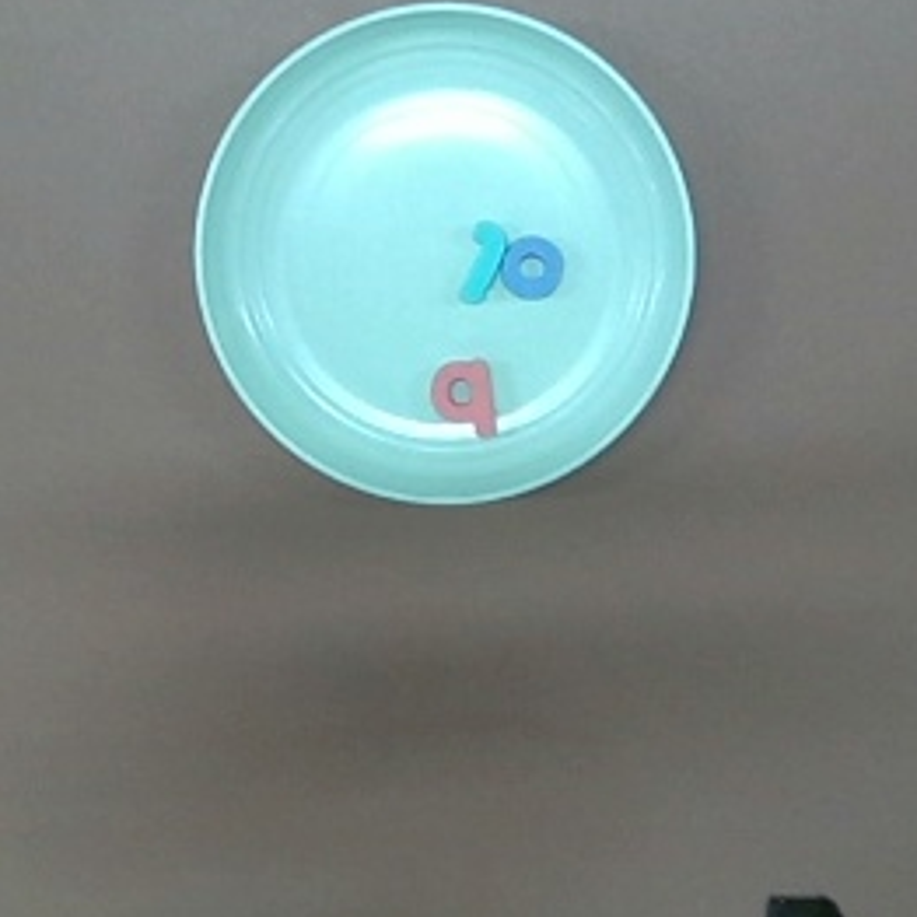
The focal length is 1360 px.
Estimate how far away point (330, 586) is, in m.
0.588
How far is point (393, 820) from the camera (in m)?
0.606
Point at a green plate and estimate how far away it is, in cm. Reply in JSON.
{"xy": [449, 215], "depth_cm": 55.3}
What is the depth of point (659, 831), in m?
0.604
